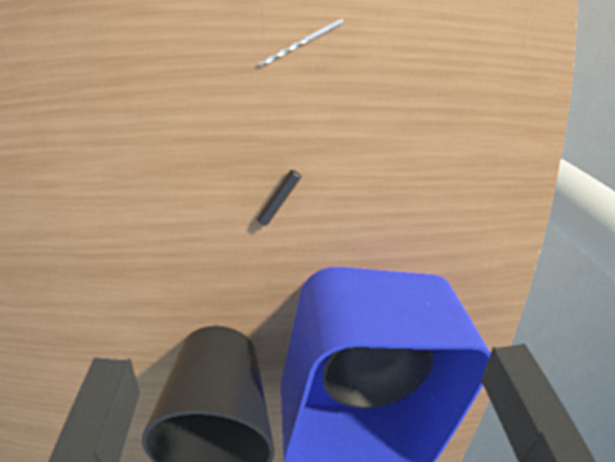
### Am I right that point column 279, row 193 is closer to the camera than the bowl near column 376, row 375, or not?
yes

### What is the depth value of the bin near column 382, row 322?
Judging by eye, the bin near column 382, row 322 is 26.2 centimetres from the camera.

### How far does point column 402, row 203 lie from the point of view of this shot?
The range from the camera to point column 402, row 203 is 29.5 centimetres.

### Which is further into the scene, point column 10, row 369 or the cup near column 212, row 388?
Given point column 10, row 369 and the cup near column 212, row 388, the farther one from the lens is point column 10, row 369.

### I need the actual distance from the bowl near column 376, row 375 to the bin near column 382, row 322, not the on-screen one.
A string stretched from the bowl near column 376, row 375 to the bin near column 382, row 322 would measure 11.6 centimetres.

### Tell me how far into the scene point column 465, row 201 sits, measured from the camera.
Judging by eye, point column 465, row 201 is 29.9 centimetres from the camera.

